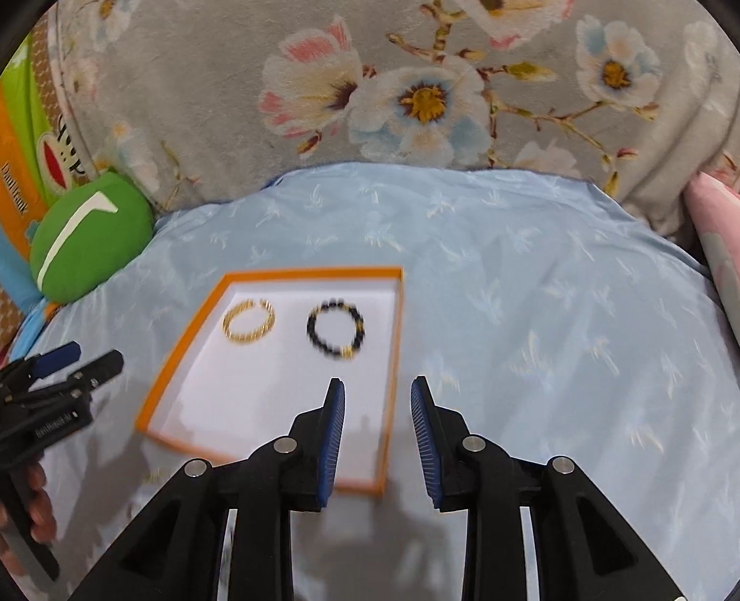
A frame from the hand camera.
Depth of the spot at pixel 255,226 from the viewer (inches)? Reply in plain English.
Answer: The spot at pixel 255,226 lies at roughly 17.5 inches from the camera.
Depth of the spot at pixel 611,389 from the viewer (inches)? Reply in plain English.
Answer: The spot at pixel 611,389 lies at roughly 7.5 inches from the camera.
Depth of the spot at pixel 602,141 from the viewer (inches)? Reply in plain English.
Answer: The spot at pixel 602,141 lies at roughly 12.6 inches from the camera.
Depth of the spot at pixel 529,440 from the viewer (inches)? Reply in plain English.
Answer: The spot at pixel 529,440 lies at roughly 6.9 inches from the camera.
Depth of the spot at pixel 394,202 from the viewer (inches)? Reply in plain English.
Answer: The spot at pixel 394,202 lies at roughly 15.6 inches from the camera.
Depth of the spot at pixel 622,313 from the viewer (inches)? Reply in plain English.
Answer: The spot at pixel 622,313 lies at roughly 9.9 inches from the camera.
